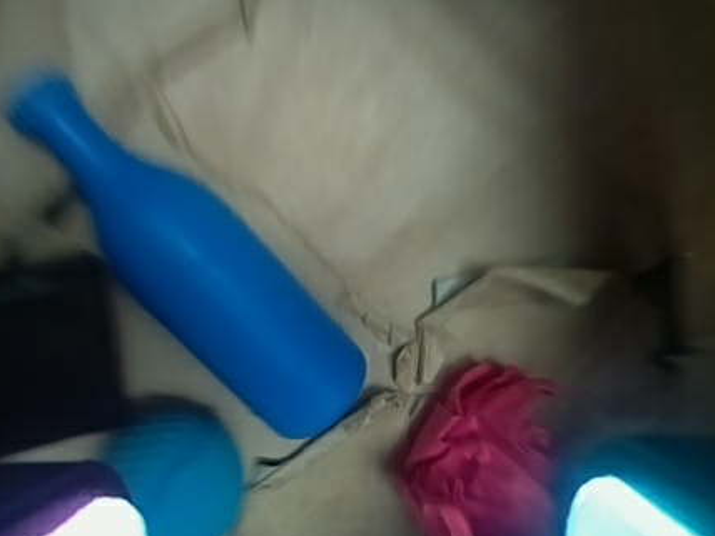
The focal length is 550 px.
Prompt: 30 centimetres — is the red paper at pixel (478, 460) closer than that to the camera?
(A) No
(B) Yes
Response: B

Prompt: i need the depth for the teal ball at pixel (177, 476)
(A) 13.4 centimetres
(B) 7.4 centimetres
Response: A

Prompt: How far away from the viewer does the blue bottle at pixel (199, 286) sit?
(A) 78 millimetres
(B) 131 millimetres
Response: B

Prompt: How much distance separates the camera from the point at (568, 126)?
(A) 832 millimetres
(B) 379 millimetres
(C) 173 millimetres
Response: C

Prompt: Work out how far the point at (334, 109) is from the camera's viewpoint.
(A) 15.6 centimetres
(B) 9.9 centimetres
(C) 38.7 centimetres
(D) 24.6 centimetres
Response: A

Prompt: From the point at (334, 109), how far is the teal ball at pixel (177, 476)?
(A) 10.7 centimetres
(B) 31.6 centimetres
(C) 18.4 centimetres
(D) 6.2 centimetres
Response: A

